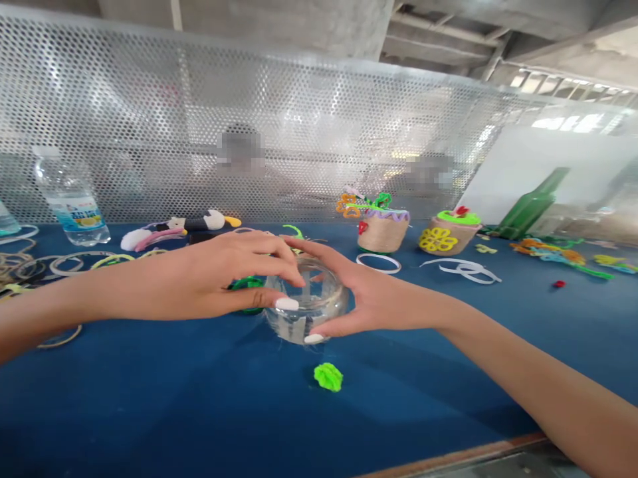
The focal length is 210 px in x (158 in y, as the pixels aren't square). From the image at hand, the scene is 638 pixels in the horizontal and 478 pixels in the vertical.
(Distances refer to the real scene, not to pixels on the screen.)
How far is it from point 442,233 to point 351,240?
197mm

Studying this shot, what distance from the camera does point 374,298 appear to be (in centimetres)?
17.6

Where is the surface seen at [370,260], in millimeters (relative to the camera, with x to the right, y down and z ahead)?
(106, 62, 480)

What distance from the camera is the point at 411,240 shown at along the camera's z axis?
0.644 metres

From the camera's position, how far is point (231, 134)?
107.9 centimetres

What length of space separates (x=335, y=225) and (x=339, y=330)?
54.4 cm

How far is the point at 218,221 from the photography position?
0.532 metres

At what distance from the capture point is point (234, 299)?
12.6 centimetres

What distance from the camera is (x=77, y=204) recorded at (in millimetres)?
319

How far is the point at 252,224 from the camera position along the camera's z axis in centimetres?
60.0

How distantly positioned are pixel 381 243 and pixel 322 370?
1.153 feet

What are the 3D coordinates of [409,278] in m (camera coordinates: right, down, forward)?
(0.168, 0.100, 0.437)

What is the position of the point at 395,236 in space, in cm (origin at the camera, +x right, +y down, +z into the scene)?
(16.0, -0.5, 48.8)

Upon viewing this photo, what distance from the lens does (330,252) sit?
18.9cm

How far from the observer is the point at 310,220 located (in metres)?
0.703
